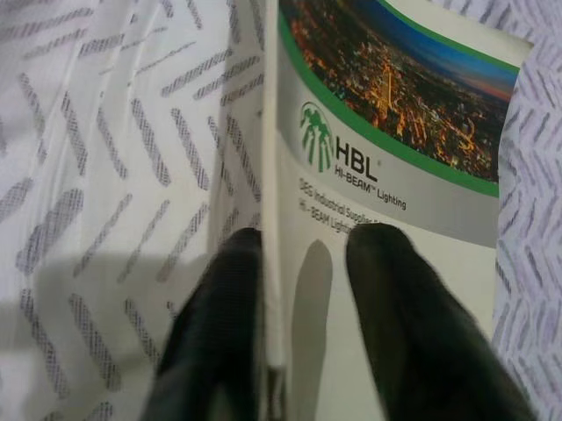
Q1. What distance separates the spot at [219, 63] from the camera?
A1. 13.8 cm

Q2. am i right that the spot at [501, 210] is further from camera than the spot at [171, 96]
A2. Yes

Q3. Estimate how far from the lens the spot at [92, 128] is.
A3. 11.6 cm

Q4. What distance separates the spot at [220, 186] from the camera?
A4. 13.3 cm

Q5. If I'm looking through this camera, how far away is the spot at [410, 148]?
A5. 16.6 cm

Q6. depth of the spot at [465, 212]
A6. 18.7 cm

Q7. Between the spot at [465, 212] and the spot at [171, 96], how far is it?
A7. 15.6 cm

